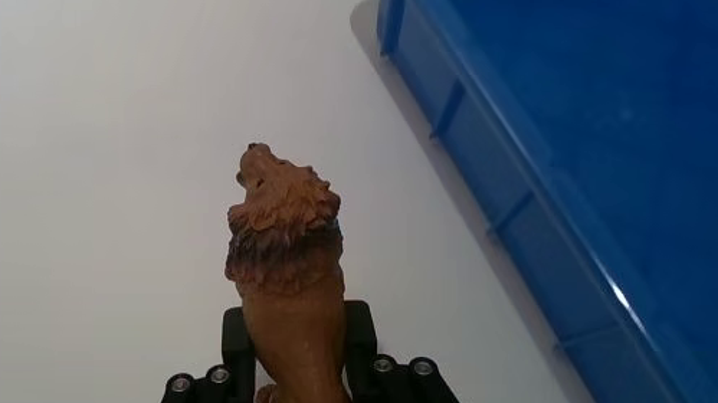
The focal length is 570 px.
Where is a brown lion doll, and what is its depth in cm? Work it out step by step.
Position in the image: (285, 245)
Edge pixels: (241, 296), (343, 288)
Apparent size = √((343 - 241)² + (296 - 288)²) = 102 px
True size ≈ 2.8 cm
Depth = focal length × true size / apparent size = 570 × 2.8 / 102 = 15.6 cm
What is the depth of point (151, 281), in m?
0.22
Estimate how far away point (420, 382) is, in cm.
14.6
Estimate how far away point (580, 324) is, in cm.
18.6
